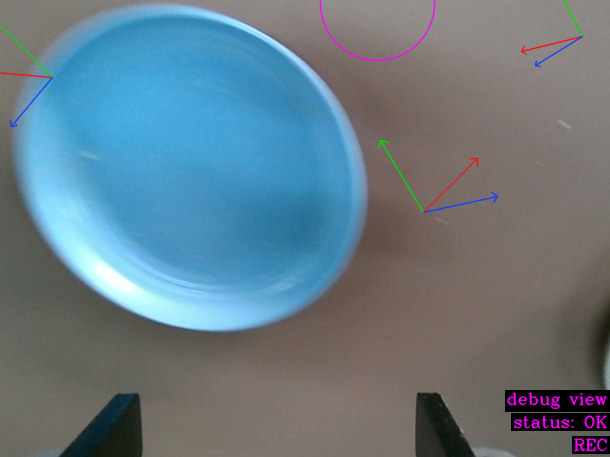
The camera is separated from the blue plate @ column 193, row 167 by 28.6cm.
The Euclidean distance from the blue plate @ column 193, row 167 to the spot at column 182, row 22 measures 8.4cm.
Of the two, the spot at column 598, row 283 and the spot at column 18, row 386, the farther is the spot at column 18, row 386.
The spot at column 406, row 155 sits 28.2cm from the camera.
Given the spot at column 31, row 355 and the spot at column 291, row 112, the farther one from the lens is the spot at column 31, row 355.
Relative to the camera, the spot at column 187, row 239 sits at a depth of 30.8cm.
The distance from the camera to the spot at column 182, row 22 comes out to 23.8cm.
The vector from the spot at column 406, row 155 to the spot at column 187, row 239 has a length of 15.0cm.
